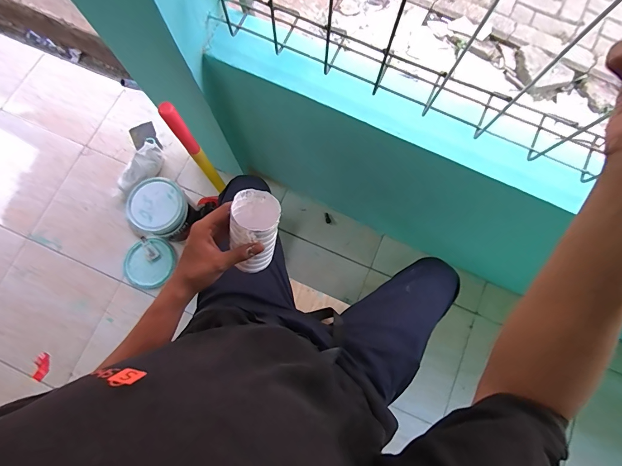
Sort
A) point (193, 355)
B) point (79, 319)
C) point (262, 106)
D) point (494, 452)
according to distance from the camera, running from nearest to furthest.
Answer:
point (494, 452) → point (193, 355) → point (262, 106) → point (79, 319)

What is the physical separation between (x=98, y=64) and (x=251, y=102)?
43.93 inches

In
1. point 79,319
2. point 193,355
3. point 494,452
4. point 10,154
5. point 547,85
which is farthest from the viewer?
point 547,85

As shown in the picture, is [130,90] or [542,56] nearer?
[130,90]

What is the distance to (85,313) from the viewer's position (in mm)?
1134

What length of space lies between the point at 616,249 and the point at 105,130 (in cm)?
150.5

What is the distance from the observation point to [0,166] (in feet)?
4.119

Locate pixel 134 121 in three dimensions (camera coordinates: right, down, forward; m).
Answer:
(-0.679, -0.431, 1.293)

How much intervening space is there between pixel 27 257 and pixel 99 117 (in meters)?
0.574

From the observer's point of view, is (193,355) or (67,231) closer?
(193,355)

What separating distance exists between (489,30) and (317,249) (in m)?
1.478

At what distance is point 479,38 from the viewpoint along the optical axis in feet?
5.577

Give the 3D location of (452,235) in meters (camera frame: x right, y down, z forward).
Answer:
(0.481, 0.007, 1.145)

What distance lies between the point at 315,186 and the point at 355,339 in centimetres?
68.8

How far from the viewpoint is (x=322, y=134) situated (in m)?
1.049

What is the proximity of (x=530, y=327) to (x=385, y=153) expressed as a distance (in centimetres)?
85.5

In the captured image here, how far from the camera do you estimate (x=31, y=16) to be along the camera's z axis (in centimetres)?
141.6

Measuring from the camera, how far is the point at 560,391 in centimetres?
29.0

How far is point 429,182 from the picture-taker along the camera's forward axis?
1115 mm

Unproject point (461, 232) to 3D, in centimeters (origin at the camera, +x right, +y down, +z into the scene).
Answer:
(50.7, -0.2, 112.7)

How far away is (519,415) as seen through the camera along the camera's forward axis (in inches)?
11.51

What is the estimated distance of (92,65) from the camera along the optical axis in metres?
1.550

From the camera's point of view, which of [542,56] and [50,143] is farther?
[542,56]
